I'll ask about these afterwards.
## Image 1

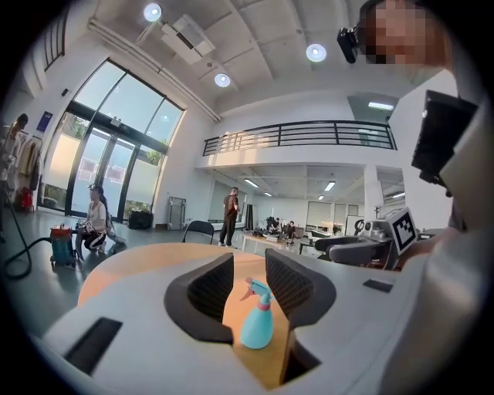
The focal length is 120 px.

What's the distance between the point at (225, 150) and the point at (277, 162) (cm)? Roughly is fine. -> 199 cm
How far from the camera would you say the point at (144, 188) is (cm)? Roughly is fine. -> 281 cm
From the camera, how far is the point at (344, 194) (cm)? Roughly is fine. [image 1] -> 424 cm
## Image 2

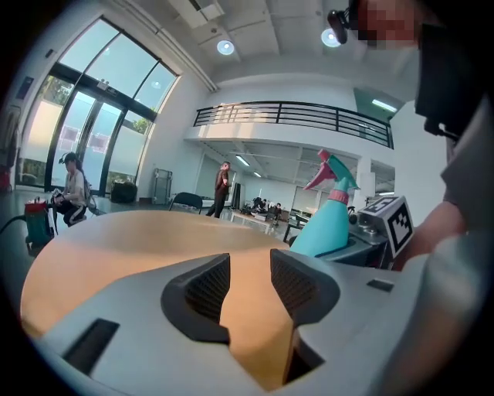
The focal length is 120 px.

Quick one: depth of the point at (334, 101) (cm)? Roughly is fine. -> 208 cm
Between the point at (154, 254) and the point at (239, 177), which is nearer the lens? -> the point at (154, 254)
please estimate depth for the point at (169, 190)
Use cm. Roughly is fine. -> 339 cm
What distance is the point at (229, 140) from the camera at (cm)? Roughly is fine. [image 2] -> 292 cm
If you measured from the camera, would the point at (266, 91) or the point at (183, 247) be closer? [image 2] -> the point at (183, 247)
